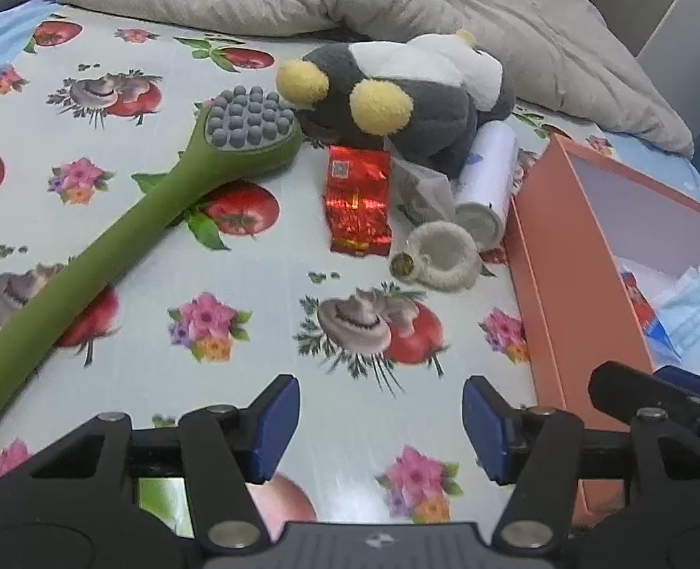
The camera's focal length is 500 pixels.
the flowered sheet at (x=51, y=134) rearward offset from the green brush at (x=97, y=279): 8.2 centimetres
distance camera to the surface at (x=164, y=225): 36.4 centimetres
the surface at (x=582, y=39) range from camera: 96.4 centimetres
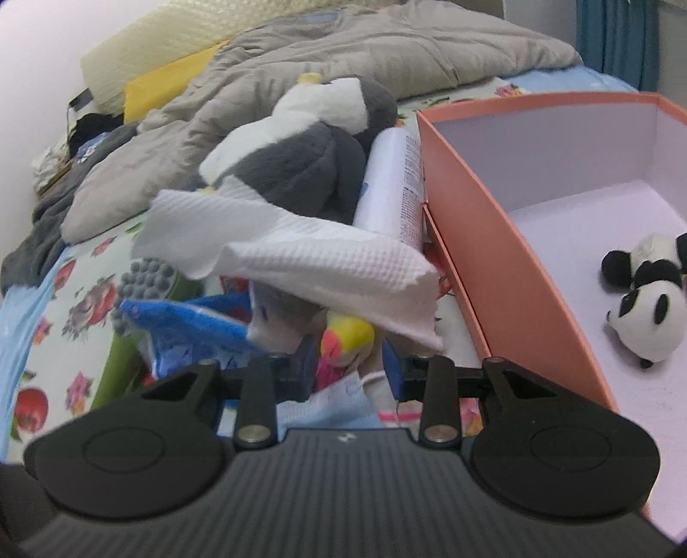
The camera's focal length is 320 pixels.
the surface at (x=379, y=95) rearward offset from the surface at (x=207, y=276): 15.4 centimetres
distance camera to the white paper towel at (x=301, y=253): 16.0 centimetres
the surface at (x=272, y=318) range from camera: 16.9 centimetres
